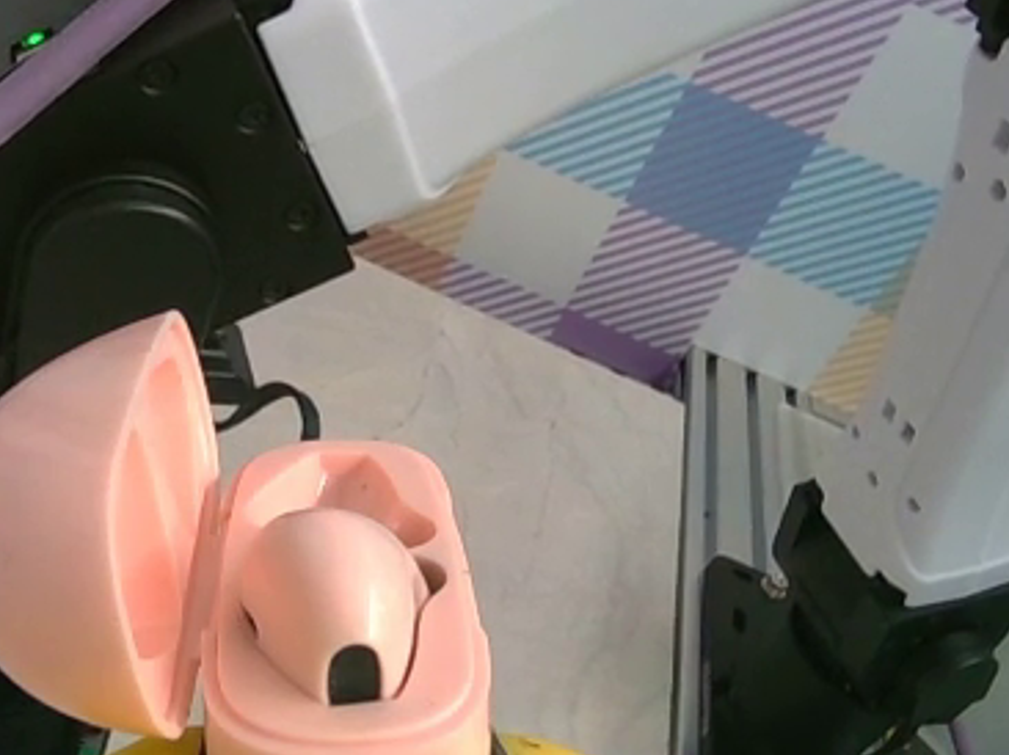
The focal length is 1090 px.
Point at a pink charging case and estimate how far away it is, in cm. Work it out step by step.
Position in the image: (108, 574)
Opposite edges: (150, 735), (425, 460)
Size in pixels = sqrt((425 - 150)^2 + (735 - 460)^2) = 389 px
Actual size ≈ 3.3 cm
Distance from the camera = focal length * actual size / size in pixels = 1090 * 3.3 / 389 = 9.2 cm
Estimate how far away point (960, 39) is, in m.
0.604
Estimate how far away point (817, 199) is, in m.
0.674
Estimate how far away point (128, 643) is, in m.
0.088
